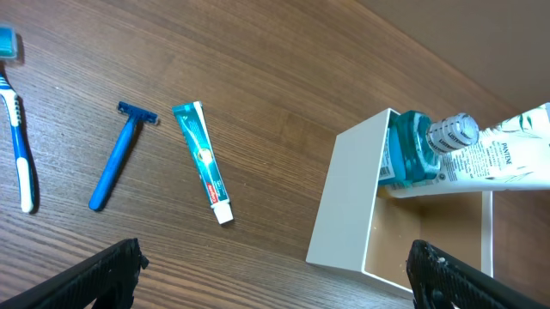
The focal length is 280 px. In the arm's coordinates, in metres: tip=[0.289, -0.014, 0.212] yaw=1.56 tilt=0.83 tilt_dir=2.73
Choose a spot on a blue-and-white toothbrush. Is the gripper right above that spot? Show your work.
Blue-and-white toothbrush: at (14, 111)
Spot straight below the gripper: (190, 243)
Gap right in the image ≈ -0.169 m
Gap up in the image ≈ 0.116 m
Image right, in the arm's axes = (cos(yaw), sin(yaw)) = (cos(1.56), sin(1.56)) = (0.011, 1.000)
Image up, in the arm's axes = (-sin(yaw), cos(yaw)) = (-1.000, 0.011)
Move = gap right × image right + gap up × image up = -0.169 × (0.011, 1.000) + 0.116 × (-1.000, 0.011) = (-0.118, -0.168) m
New position = tip + move = (0.289, -0.014) + (-0.118, -0.168) = (0.171, -0.182) m
Distance to move = √((-0.118)² + (-0.168)²) = 0.205 m
Lined up (within 0.02 m)? 0.205 ≥ 0.02, so no
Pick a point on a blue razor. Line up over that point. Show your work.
Blue razor: at (140, 115)
Spot straight below the gripper: (190, 243)
Gap right in the image ≈ -0.065 m
Gap up in the image ≈ 0.131 m
Image right, in the arm's axes = (cos(yaw), sin(yaw)) = (cos(1.56), sin(1.56)) = (0.011, 1.000)
Image up, in the arm's axes = (-sin(yaw), cos(yaw)) = (-1.000, 0.011)
Move = gap right × image right + gap up × image up = -0.065 × (0.011, 1.000) + 0.131 × (-1.000, 0.011) = (-0.132, -0.064) m
New position = tip + move = (0.289, -0.014) + (-0.132, -0.064) = (0.157, -0.078) m
Distance to move = √((-0.132)² + (-0.064)²) = 0.147 m
Lined up already (within 0.02 m)? 0.147 ≥ 0.02, so no
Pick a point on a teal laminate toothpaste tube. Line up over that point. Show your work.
Teal laminate toothpaste tube: at (187, 112)
Spot straight below the gripper: (190, 243)
Gap right in the image ≈ -0.018 m
Gap up in the image ≈ 0.145 m
Image right, in the arm's axes = (cos(yaw), sin(yaw)) = (cos(1.56), sin(1.56)) = (0.011, 1.000)
Image up, in the arm's axes = (-sin(yaw), cos(yaw)) = (-1.000, 0.011)
Move = gap right × image right + gap up × image up = -0.018 × (0.011, 1.000) + 0.145 × (-1.000, 0.011) = (-0.145, -0.016) m
New position = tip + move = (0.289, -0.014) + (-0.145, -0.016) = (0.144, -0.030) m
Distance to move = √((-0.145)² + (-0.016)²) = 0.146 m
Lined up already (within 0.02 m)? 0.146 ≥ 0.02, so no
